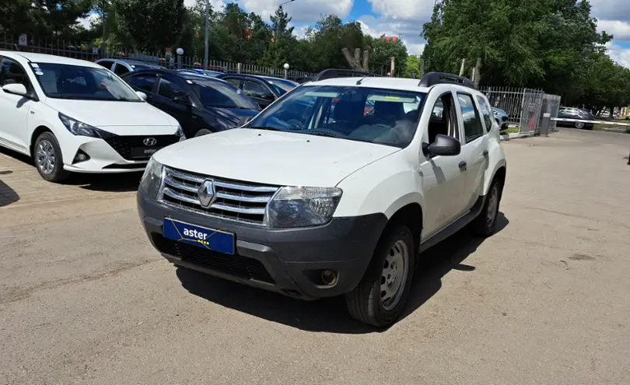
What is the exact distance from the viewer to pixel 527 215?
7812 mm

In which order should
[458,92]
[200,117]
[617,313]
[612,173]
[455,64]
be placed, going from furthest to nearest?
1. [455,64]
2. [612,173]
3. [200,117]
4. [458,92]
5. [617,313]

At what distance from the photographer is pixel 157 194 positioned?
3.56 meters

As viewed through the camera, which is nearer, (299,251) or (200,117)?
(299,251)

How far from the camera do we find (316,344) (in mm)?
3398

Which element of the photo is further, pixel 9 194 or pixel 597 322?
pixel 9 194

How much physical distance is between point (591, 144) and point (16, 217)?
2502 cm

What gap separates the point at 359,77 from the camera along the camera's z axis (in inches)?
212

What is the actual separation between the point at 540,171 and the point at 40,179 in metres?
11.3

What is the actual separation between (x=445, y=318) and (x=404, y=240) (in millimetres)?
759

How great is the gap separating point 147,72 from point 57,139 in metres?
3.90

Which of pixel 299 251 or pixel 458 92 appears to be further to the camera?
pixel 458 92

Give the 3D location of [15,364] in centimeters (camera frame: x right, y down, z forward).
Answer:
(-170, 97, 291)

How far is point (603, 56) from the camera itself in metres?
75.5

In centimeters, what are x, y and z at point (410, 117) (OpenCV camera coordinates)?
(79, -62, 424)

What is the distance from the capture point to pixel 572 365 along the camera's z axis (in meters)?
3.35

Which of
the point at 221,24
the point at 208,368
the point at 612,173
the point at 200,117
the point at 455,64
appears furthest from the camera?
the point at 221,24

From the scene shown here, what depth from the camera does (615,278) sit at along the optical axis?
17.0 ft

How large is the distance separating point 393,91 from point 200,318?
2.51 m

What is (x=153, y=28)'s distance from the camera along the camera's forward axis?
1977 inches

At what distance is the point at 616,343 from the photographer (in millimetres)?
3730

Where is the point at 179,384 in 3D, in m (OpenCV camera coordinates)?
(-0.75, 1.06, 2.83)

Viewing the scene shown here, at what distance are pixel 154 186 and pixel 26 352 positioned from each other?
1.28m
